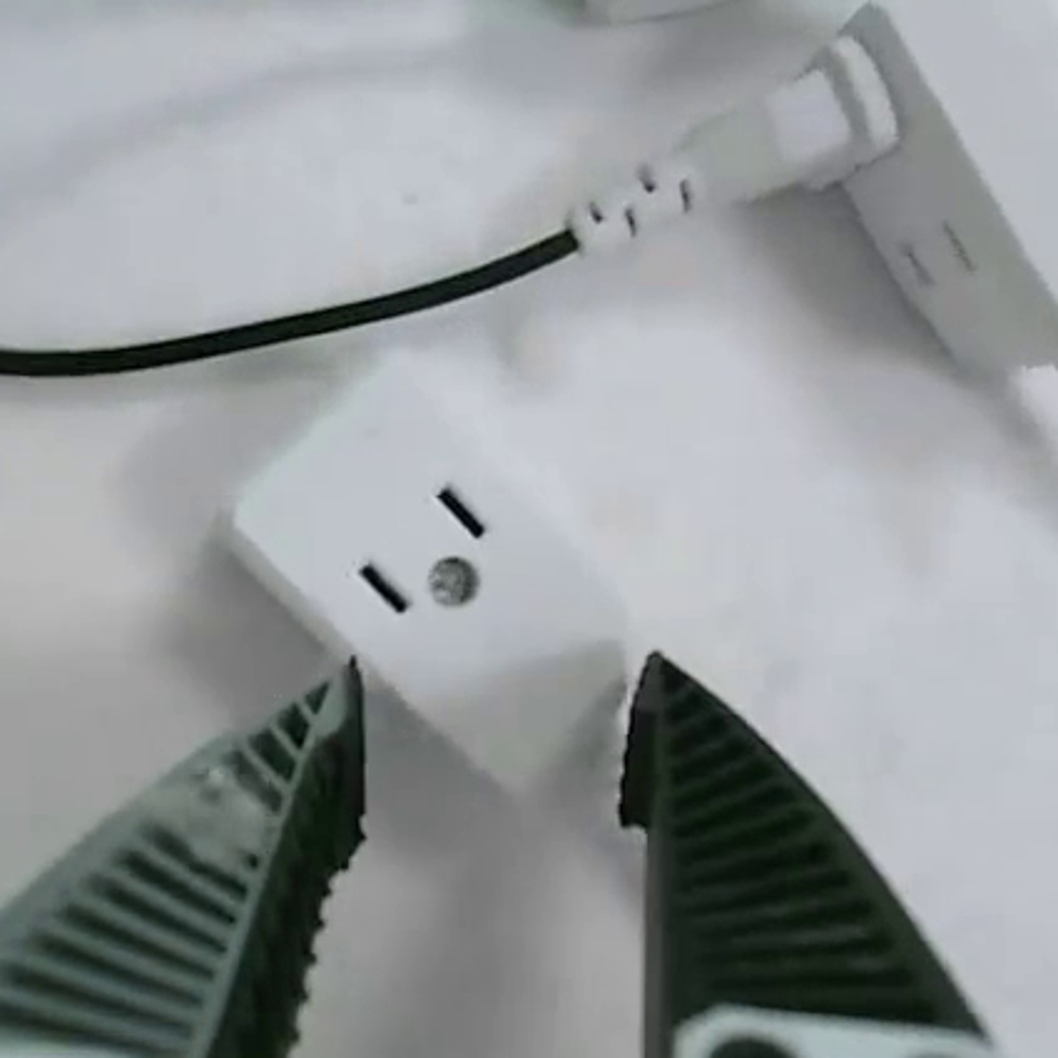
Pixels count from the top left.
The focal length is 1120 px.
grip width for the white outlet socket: 0.028m
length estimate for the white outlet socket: 0.050m
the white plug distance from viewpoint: 0.147m
